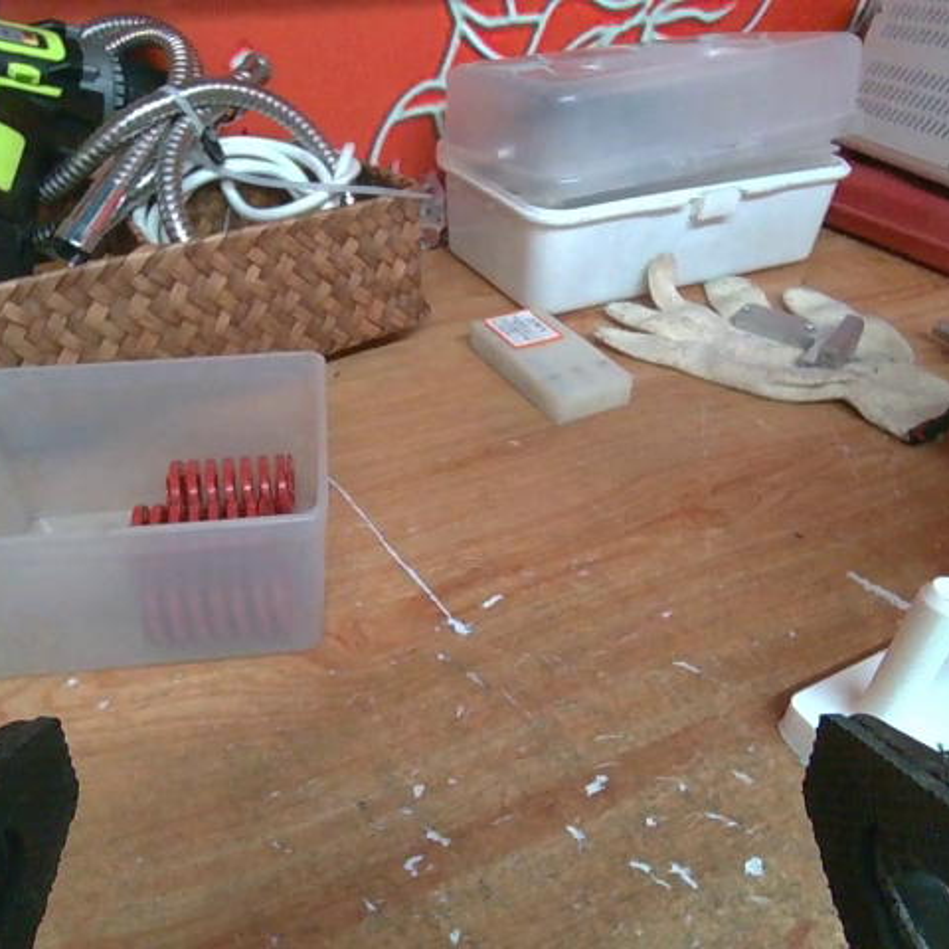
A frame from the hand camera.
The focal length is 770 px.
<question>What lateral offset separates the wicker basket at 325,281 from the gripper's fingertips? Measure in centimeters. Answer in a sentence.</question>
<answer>The side offset from the fingertips to the wicker basket at 325,281 works out to 6.3 cm to the left.</answer>
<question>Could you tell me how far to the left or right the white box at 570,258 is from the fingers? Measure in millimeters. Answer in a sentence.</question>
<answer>The side-to-side move that centers the gripper on the white box at 570,258 is 80 mm to the right.</answer>
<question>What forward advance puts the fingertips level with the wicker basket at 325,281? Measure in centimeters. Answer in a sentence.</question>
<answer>Along the gripper's pointing direction, the wicker basket at 325,281 lies ahead of the fingertips by 35.2 cm.</answer>
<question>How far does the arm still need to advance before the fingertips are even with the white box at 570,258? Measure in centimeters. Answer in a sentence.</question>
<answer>The axial distance from the jaws to the white box at 570,258 is 42.2 cm.</answer>
